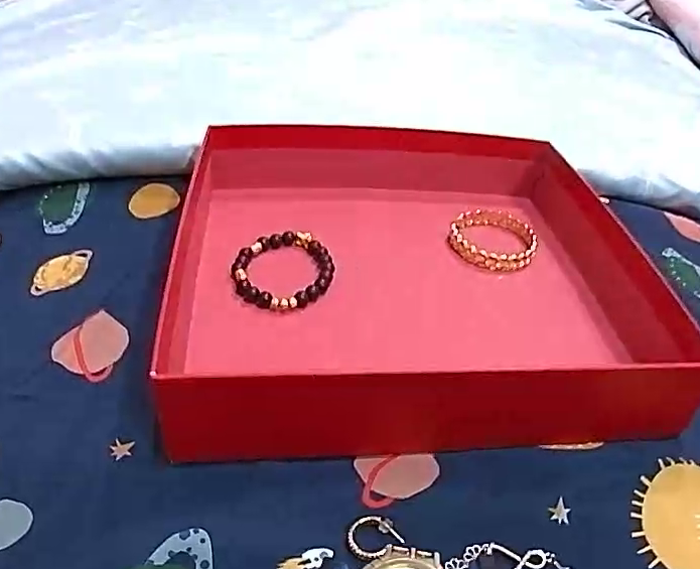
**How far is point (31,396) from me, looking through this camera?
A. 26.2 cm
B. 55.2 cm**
A.

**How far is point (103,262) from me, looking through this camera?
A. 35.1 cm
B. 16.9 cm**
A.

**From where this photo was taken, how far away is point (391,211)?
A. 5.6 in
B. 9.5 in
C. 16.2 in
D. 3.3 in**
C.

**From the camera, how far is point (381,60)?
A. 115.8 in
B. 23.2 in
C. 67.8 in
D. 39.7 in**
B.

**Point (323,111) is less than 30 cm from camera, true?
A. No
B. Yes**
A.

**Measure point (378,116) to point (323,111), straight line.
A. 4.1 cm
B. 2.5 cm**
A.

